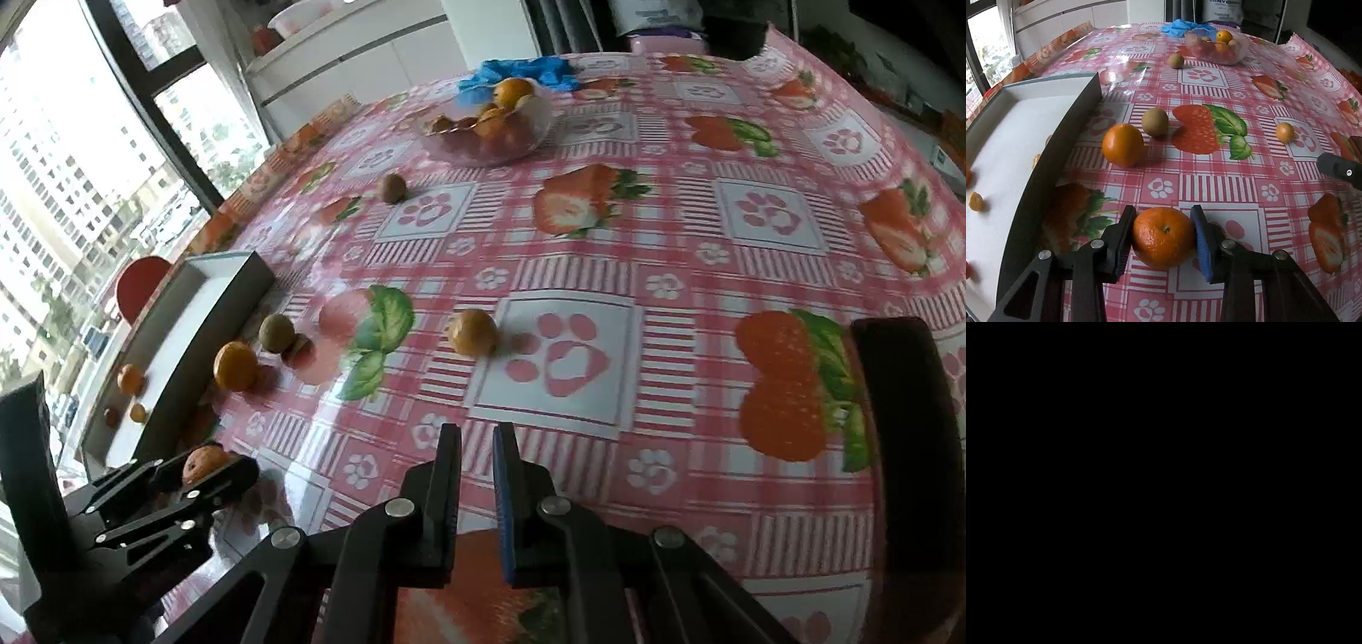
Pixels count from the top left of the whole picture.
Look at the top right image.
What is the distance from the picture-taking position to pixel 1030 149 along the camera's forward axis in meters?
0.16

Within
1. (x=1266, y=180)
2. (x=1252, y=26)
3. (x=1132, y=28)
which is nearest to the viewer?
(x=1266, y=180)

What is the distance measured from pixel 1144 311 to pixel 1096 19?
1.63m

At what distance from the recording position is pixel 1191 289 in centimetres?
9.6

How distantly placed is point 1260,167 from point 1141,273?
0.14 metres

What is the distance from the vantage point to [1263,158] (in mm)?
162

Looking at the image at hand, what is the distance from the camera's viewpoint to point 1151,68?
0.27 metres

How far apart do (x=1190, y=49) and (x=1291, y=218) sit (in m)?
0.31

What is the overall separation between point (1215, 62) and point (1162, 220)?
302 mm

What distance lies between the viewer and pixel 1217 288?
9.6cm

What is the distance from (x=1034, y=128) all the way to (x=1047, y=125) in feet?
0.07

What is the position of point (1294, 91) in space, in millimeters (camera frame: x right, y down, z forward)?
(257, -139, 261)

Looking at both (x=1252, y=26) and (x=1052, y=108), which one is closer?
(x=1052, y=108)

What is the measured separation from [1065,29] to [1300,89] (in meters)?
1.67

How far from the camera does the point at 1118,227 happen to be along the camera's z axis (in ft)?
0.30

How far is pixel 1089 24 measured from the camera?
477mm

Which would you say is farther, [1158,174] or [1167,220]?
[1158,174]

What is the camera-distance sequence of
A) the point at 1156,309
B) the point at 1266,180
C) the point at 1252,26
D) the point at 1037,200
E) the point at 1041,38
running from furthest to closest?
the point at 1252,26 > the point at 1041,38 > the point at 1266,180 > the point at 1037,200 > the point at 1156,309

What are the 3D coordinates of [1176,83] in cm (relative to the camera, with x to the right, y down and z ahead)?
(1.8, -11.2, 23.9)

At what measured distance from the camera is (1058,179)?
0.472 ft

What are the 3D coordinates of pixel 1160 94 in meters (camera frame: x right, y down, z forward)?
(-0.004, -0.086, 0.220)

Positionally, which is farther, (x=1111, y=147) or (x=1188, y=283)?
(x=1111, y=147)

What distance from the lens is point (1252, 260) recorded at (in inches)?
2.58
